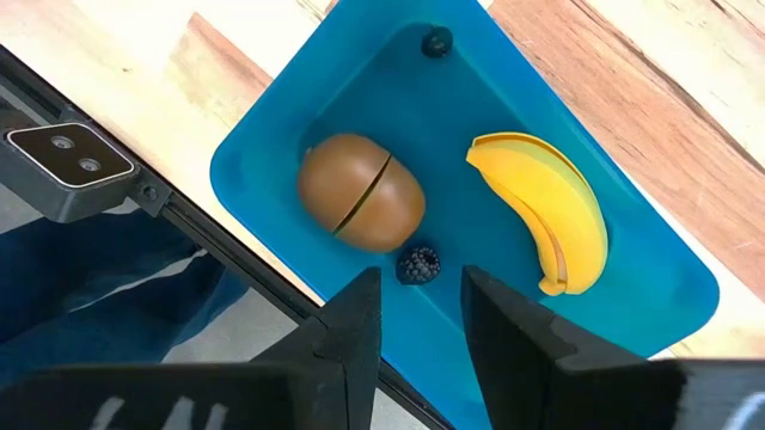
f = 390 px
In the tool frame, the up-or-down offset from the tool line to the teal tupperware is 5 centimeters up.
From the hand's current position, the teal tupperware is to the left.
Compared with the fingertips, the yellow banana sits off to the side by 6 centimeters to the right.
